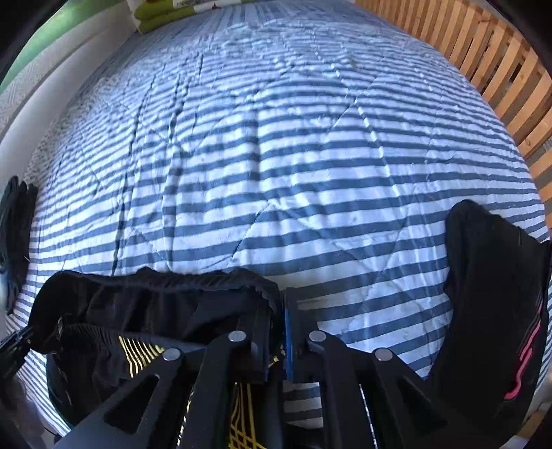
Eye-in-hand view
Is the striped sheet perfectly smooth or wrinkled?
The striped sheet is wrinkled.

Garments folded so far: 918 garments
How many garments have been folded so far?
So far, 918 garments have been folded.

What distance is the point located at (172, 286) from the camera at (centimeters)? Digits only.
15.8

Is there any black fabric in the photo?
Yes, there is black fabric in the photo.

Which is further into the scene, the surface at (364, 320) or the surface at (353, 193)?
surface at (353, 193)

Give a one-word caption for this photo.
Laundry

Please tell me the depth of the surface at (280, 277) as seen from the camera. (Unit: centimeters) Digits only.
16.0

